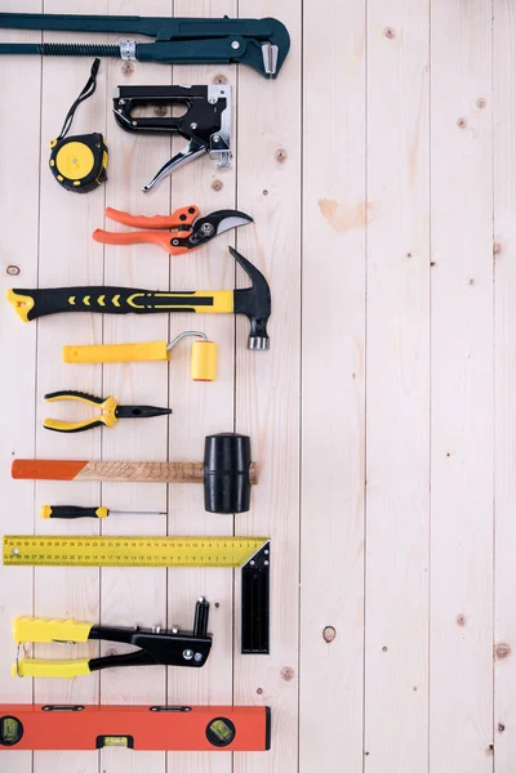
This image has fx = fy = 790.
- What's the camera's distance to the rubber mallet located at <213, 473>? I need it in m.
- Looks like 0.987 metres.
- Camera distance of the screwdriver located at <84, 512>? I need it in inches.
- Looks like 40.5 inches.
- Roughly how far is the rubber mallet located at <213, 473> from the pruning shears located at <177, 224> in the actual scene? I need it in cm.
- Just about 32.9 centimetres.
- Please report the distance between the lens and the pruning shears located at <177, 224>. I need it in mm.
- Its depth is about 1035 millimetres.
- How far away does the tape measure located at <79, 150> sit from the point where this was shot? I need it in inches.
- I'd say 40.5 inches.
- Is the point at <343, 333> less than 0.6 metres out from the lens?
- no
